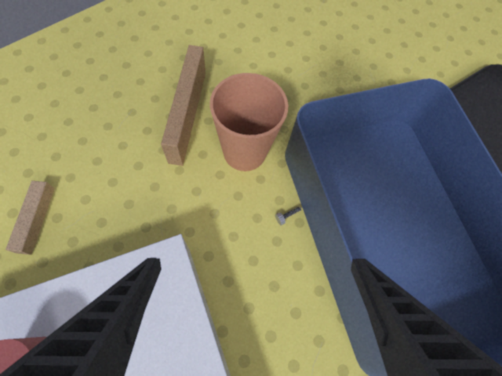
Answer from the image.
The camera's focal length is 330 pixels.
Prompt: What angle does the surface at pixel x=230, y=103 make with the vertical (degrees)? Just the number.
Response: 7

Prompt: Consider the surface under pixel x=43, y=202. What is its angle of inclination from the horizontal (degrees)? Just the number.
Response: 89

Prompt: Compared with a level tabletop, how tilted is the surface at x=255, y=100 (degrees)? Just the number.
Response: 83

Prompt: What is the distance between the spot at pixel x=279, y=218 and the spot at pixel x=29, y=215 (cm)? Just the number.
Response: 26.3

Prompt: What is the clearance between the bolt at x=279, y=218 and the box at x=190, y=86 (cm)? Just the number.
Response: 12.4

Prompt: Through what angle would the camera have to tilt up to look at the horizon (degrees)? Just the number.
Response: 68

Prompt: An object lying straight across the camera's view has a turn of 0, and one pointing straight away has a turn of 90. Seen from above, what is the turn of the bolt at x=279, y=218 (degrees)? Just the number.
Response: 29

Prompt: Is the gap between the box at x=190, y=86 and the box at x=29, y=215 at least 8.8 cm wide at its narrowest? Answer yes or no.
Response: Yes

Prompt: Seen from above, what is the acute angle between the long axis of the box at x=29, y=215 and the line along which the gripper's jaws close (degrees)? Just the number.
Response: 85

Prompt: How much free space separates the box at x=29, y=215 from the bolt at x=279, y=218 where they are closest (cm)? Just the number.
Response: 25.2

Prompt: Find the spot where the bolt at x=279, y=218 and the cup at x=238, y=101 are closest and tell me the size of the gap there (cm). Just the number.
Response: 6.1

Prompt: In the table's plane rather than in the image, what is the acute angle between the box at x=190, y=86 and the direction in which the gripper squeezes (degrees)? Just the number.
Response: 82

